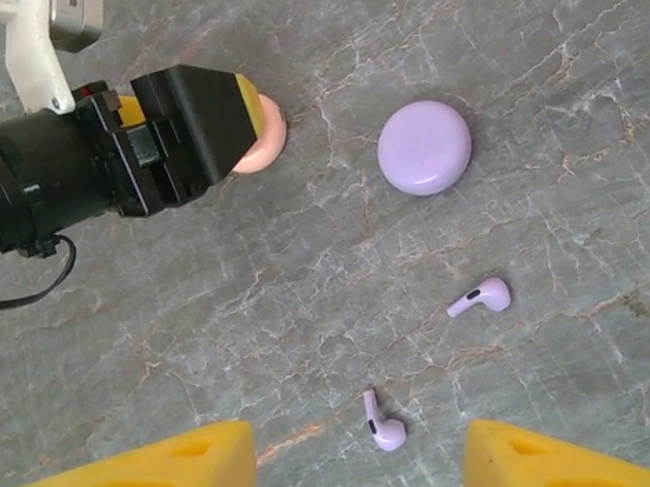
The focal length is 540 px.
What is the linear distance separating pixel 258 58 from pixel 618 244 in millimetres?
244

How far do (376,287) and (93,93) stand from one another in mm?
173

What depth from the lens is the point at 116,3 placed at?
1.404 feet

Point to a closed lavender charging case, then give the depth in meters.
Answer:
[424,146], 0.270 meters

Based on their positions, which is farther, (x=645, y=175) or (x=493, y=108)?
(x=493, y=108)

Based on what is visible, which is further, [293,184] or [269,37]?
[269,37]

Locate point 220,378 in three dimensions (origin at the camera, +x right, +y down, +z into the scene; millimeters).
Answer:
(-65, 84, 341)

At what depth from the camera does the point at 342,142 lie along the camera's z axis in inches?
12.47

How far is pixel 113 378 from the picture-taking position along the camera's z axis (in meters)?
0.386

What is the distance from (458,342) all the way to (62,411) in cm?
30.3

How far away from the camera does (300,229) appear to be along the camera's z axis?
1.065ft

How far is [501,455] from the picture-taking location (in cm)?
7.4

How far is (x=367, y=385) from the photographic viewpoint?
0.293 metres

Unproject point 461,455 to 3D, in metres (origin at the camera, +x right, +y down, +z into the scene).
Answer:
(0.068, 0.106, 0.265)

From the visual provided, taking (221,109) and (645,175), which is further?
(221,109)

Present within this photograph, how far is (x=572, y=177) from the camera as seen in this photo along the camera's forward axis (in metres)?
0.253

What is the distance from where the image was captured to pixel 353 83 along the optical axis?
0.318 metres

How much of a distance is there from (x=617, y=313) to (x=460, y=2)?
183mm
